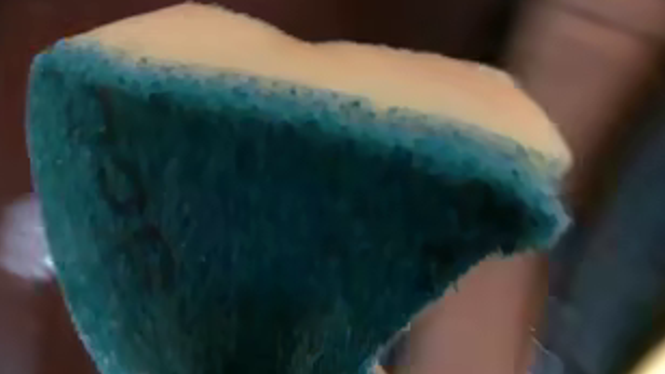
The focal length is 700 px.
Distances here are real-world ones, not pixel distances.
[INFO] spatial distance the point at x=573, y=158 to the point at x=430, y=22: 68 millimetres
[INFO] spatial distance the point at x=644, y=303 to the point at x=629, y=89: 72 millimetres
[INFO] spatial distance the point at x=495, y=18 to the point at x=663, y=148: 69 millimetres
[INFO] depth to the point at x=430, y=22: 239 millimetres
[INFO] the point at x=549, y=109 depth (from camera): 249 millimetres
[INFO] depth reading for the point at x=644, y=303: 253 millimetres
